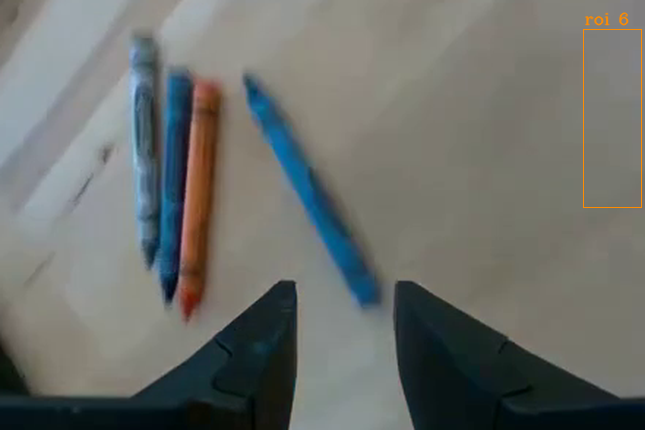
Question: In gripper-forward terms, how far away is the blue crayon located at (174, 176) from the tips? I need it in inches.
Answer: 3.1 inches.

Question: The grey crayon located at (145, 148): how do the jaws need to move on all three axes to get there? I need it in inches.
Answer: 2.9 inches to the left, 0.8 inches up and 3.5 inches forward.

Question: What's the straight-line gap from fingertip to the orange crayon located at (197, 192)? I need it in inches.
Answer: 3.6 inches.

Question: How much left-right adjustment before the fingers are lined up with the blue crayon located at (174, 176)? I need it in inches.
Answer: 2.4 inches to the left.

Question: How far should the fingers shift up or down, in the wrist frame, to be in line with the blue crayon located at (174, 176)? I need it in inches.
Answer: 0.4 inches up.

